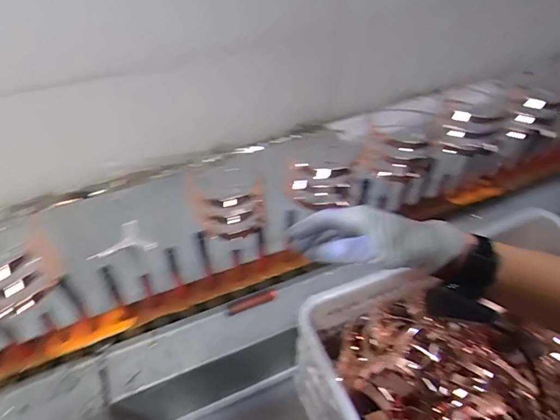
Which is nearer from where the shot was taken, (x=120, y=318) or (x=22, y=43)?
(x=120, y=318)

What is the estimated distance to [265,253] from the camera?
76.2 centimetres

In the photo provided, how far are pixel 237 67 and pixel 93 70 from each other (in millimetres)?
384

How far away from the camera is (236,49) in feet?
3.693

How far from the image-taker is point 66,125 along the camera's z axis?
1.121m

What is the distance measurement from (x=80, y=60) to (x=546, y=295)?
1.081 metres

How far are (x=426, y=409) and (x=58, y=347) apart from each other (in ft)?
1.936

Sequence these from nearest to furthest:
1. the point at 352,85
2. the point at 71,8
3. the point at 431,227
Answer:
the point at 431,227, the point at 71,8, the point at 352,85

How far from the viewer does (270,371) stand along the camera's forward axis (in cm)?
80.9

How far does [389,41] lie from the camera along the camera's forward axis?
3.439 ft

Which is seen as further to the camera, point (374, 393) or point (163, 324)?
point (163, 324)

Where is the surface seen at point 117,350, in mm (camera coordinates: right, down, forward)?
(-274, 236, 686)

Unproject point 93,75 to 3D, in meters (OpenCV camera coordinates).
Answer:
(-0.480, -0.347, 1.048)

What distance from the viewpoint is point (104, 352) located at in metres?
0.680

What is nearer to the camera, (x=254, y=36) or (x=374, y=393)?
(x=374, y=393)

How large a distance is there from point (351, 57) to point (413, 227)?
0.913 meters

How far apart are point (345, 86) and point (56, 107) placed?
89.7cm

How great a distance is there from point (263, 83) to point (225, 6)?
12.26 inches

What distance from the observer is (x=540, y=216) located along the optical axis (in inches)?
30.31

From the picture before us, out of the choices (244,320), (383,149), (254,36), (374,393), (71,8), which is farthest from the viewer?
(254,36)

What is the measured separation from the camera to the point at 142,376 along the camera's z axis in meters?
0.663

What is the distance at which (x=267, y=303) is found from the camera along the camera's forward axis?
0.749m

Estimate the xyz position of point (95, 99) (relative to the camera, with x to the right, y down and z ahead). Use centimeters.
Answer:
(-49.7, -29.8, 109.8)
